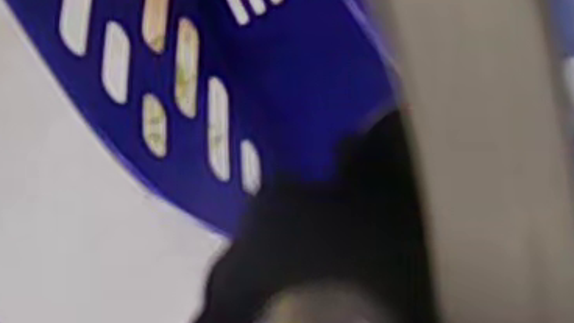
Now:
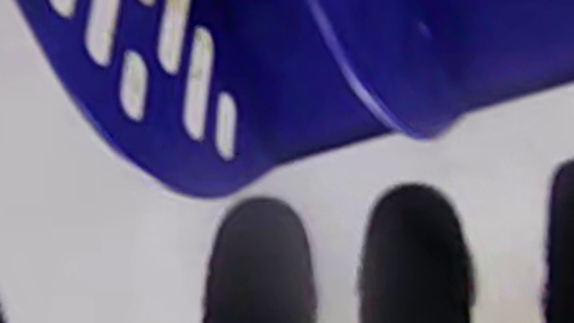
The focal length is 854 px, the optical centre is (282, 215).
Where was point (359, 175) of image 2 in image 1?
hidden
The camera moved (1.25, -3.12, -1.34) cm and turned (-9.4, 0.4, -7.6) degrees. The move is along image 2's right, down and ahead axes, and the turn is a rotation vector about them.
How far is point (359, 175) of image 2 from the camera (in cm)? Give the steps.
Match in image 1: hidden, so can't triangulate
Depth ≈ 51.8 cm
